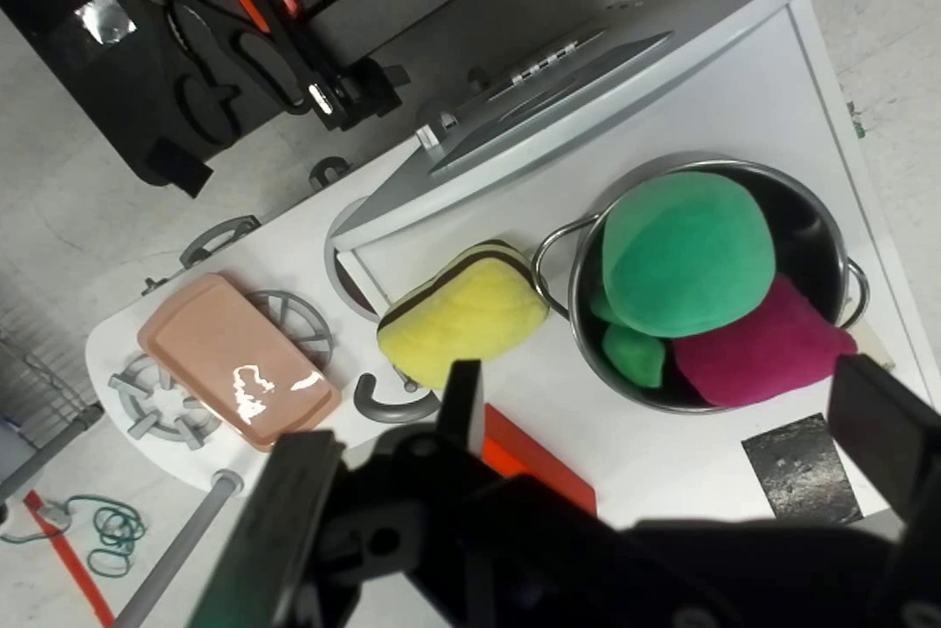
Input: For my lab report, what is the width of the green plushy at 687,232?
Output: 0.061 meters
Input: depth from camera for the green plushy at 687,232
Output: 0.226 meters
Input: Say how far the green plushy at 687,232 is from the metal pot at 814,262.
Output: 0.092 meters
